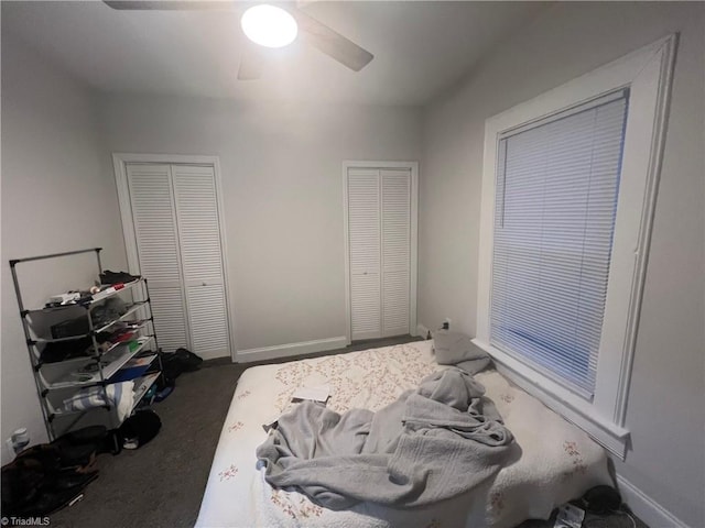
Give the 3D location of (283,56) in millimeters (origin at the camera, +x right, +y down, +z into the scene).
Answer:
(-477, -1440, 1972)

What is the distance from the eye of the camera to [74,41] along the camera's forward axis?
178 cm

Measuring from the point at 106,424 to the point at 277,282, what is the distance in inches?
66.7

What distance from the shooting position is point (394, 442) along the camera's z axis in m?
1.28

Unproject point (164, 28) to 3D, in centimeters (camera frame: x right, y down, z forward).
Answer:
(-110, -138, 166)

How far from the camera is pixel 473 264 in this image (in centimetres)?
237

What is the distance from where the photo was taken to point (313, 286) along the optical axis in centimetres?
315

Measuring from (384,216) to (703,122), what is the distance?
2.36 m

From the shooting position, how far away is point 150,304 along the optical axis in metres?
2.77

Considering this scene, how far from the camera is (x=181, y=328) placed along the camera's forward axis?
292 centimetres

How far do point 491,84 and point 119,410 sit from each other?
3.45 m

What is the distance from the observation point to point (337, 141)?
2.95m

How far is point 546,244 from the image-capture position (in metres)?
1.73

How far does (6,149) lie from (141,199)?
1.07m

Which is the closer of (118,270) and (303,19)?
(303,19)

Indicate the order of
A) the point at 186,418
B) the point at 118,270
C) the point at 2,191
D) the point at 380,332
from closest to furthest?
the point at 2,191 → the point at 186,418 → the point at 118,270 → the point at 380,332

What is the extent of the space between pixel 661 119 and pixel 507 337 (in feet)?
4.76

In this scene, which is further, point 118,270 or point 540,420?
point 118,270

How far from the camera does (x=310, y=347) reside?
3217 millimetres

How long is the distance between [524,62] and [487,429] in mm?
2119

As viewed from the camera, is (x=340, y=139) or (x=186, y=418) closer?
(x=186, y=418)

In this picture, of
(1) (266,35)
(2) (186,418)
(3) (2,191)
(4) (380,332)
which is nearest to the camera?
(1) (266,35)

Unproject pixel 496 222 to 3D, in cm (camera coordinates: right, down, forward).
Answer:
(106, -30, 209)
